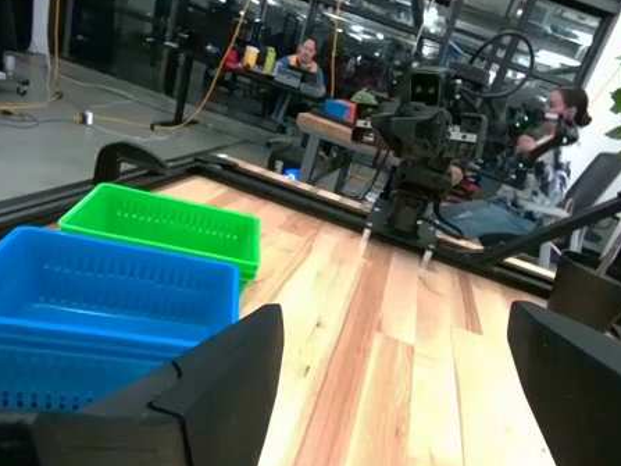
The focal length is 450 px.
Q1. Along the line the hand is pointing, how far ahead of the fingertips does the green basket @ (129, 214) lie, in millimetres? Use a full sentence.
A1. The remaining forward travel before the fingers are even with the green basket @ (129, 214) is 321 millimetres.

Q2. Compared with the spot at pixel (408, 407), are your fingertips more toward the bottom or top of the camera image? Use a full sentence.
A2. The fingertips are closer to the top edge than the spot at pixel (408, 407).

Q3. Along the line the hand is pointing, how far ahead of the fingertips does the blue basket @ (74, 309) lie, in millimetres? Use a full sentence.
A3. The remaining forward travel before the fingers are even with the blue basket @ (74, 309) is 198 millimetres.

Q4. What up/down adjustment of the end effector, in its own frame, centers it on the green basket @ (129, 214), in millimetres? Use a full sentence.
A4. For the arm to point straight at the green basket @ (129, 214), its up/down shift in gripper coordinates is 65 millimetres down.

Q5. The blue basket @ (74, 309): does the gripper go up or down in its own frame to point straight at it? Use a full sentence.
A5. In the gripper's own frame, the vertical direction toward the blue basket @ (74, 309) is down.

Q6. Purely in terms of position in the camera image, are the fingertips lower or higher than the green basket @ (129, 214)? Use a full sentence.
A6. The fingertips are lower in the camera image.

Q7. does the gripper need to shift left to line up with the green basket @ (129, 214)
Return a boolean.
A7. true

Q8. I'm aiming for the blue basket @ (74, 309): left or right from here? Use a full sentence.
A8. Compared with the jaws, the blue basket @ (74, 309) is off to the left.

